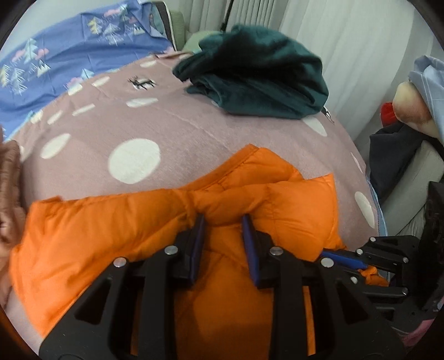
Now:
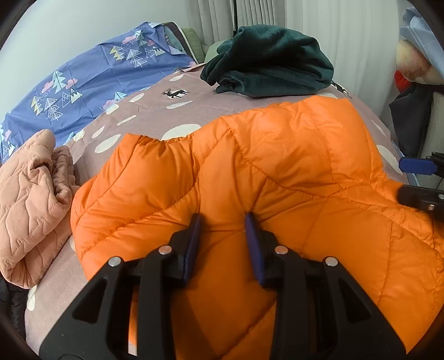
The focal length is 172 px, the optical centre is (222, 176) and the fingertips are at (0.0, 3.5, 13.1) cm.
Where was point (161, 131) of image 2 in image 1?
[109, 143]
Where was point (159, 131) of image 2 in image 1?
[107, 143]
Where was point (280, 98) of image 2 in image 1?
[261, 119]
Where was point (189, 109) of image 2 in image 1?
[150, 114]
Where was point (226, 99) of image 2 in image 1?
[196, 106]
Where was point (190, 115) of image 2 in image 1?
[150, 124]
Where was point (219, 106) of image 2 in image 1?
[186, 118]
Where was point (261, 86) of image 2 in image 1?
[242, 102]
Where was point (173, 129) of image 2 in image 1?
[125, 143]
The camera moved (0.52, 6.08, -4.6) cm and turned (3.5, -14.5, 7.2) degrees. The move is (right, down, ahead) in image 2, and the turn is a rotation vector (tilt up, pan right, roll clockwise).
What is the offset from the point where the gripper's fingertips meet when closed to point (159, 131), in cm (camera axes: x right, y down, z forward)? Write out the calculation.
Same point in image 1: (107, 143)
Lens distortion: large, but it mostly cancels out here
Corrected for the turn = (107, 143) rotated by (-3.5, 14.5, -7.2) degrees = (160, 167)
Disparity in y = 167 - 131 = 36 px
Pixels from centre = 167 - 176 = -9 px
Depth = (focal length · move down - pixels from centre · move ahead) / disparity = (172 · 6.08 - (-9) · (-4.6)) / 36 = (1045.76 - 41.4) / 36 = 1004.36 / 36 = 27.9 cm
Right of the camera ≈ -11.1 cm
Down from the camera ≈ -7.8 cm
Offset = (right, down, depth) - fingertips = (-11.1, -7.8, 27.9) - (0.0, 3.5, 13.1) = (-11.1, -11.3, 14.8) cm
Between the fingers? no
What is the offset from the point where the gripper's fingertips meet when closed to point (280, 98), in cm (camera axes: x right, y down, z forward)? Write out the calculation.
Same point in image 1: (261, 119)
Lens distortion: too large to triangulate
Estimated depth ≈ 28.7 cm
Right of the camera ≈ 10.8 cm
Down from the camera ≈ -14.7 cm
Offset = (right, down, depth) - fingertips = (10.8, -14.7, 28.7) - (0.0, 3.5, 13.1) = (10.8, -18.2, 15.6) cm
Between the fingers? no
